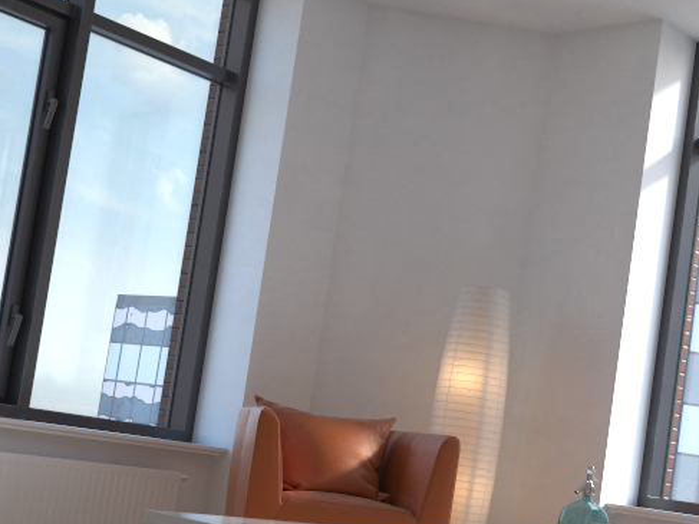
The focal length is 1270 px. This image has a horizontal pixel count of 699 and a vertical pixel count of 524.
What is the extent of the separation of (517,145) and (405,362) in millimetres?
1284

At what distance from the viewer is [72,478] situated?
5530 millimetres

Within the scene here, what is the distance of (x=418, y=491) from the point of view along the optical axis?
17.4 ft

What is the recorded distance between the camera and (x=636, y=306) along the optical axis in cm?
621

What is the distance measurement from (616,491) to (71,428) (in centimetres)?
260

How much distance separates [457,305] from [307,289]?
2.62ft

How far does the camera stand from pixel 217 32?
668 cm

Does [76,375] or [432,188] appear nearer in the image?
[76,375]

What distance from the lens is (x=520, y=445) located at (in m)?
6.39

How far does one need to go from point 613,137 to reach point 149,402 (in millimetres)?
2670

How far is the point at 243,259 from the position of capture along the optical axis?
6.39 m

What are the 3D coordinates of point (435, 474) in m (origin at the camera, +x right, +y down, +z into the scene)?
(0.36, 0.89, 5.26)

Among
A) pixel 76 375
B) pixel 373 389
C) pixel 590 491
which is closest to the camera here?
pixel 590 491

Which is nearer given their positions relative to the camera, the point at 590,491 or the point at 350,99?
the point at 590,491

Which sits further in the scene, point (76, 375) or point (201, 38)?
point (201, 38)

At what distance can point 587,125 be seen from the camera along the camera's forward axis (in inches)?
257

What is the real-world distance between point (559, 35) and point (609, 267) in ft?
4.40

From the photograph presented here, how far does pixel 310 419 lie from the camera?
561 centimetres

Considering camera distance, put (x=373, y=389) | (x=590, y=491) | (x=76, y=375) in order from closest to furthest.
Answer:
(x=590, y=491), (x=76, y=375), (x=373, y=389)

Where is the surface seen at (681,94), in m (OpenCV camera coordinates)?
(1.68, -0.85, 6.49)

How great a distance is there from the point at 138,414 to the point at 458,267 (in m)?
1.79

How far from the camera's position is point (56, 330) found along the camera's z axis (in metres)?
5.98

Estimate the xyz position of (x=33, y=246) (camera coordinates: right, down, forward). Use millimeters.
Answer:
(-1426, -66, 5851)
